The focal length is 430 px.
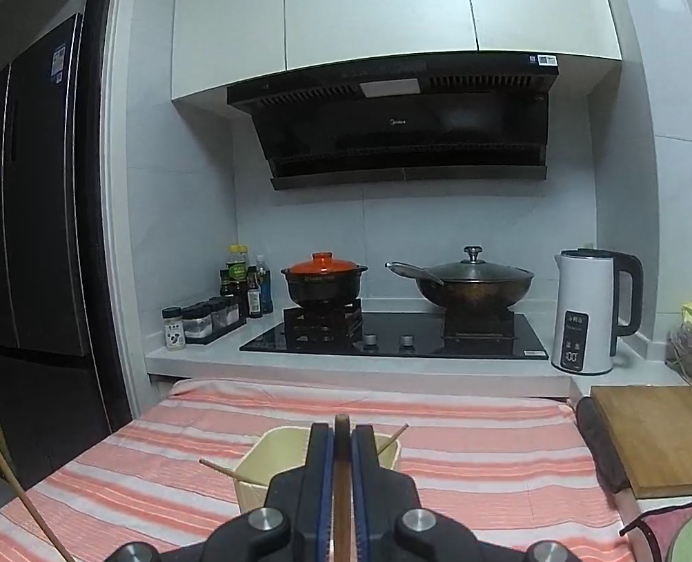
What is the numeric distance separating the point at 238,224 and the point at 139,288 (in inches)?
23.11

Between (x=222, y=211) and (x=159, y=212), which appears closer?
(x=159, y=212)

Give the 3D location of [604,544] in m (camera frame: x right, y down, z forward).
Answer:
(0.303, 0.294, 0.352)

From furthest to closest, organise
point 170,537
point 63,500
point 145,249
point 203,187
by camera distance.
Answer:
1. point 203,187
2. point 145,249
3. point 63,500
4. point 170,537

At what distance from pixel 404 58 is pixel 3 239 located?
1.394 meters

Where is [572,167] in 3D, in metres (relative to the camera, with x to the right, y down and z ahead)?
(0.739, -0.385, 1.215)

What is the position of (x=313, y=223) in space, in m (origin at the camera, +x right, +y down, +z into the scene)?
(-0.113, -0.203, 1.477)

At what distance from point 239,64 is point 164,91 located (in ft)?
0.814

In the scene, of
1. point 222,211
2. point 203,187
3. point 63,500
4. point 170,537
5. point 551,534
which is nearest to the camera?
point 551,534

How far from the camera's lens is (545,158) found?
1.152 metres

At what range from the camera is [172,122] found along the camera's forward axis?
3.781 feet

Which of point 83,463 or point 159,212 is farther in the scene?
point 159,212

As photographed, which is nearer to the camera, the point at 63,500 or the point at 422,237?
the point at 63,500

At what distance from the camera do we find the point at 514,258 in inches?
51.59

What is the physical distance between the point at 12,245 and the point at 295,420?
44.99 inches

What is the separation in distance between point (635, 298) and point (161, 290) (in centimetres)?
116.5

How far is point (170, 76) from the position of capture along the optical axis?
1.122 m

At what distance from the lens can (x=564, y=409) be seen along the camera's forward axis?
0.724 metres

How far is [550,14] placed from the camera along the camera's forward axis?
0.836m

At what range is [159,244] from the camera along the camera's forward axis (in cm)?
111.1

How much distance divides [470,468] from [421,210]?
95.1cm

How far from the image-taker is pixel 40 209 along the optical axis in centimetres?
102.5

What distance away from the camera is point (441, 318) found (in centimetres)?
126.7
